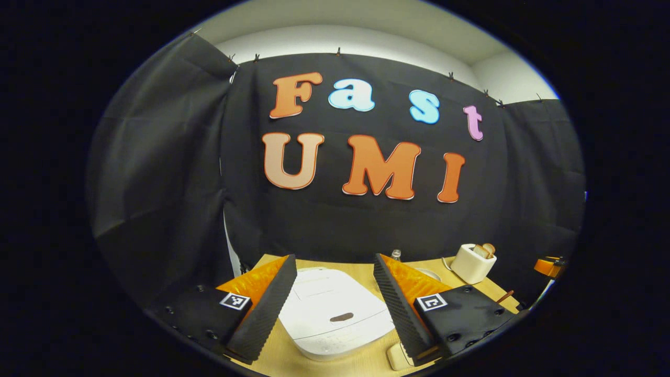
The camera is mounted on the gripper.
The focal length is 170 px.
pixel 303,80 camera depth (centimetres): 70.4
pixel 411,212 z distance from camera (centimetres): 79.1
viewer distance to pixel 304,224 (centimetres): 83.4
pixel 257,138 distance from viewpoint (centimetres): 77.3
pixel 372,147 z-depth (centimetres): 74.5
